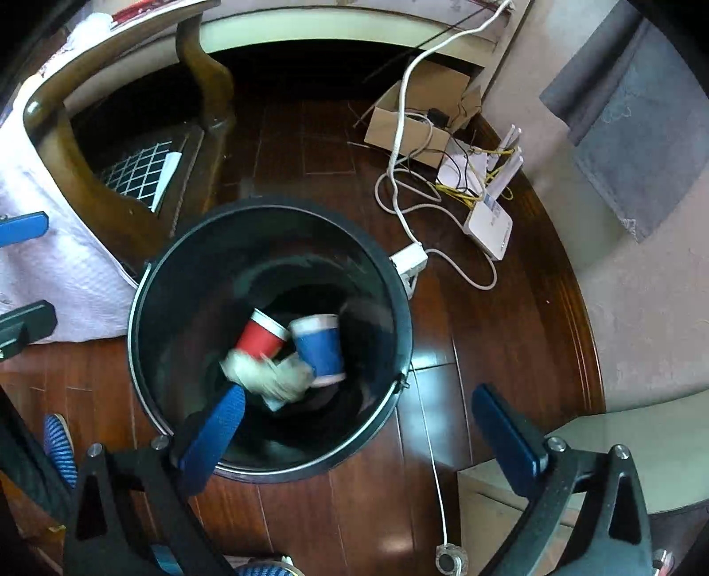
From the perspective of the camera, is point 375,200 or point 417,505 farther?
point 375,200

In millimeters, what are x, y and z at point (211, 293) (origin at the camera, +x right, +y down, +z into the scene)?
(-170, -14, 286)

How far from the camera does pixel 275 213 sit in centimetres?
24.0

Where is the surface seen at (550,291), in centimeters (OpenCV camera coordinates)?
(45.7, -3.3, 52.7)

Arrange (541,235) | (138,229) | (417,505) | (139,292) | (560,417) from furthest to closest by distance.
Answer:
(541,235)
(560,417)
(417,505)
(138,229)
(139,292)

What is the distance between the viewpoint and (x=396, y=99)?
0.639 m

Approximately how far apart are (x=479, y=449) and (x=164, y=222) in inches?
27.63

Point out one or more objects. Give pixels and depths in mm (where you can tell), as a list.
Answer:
- router (487, 221): 526 mm
- carved wooden leg (208, 88)
- red paper cup (261, 338)
- pale cabinet (664, 458)
- crumpled cream tissue (265, 375)
- black round bin (146, 285): 189 mm

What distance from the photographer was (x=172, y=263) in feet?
0.701

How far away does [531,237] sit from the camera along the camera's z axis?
1.870 feet

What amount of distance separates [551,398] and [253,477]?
582 millimetres

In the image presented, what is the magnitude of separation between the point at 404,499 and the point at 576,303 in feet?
1.776

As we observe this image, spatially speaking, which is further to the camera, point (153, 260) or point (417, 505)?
point (417, 505)

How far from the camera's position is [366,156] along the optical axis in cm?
60.9

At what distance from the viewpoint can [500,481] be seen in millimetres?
285

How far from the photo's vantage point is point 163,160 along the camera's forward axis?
1.442 ft

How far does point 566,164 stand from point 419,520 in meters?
0.798

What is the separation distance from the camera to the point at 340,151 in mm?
608
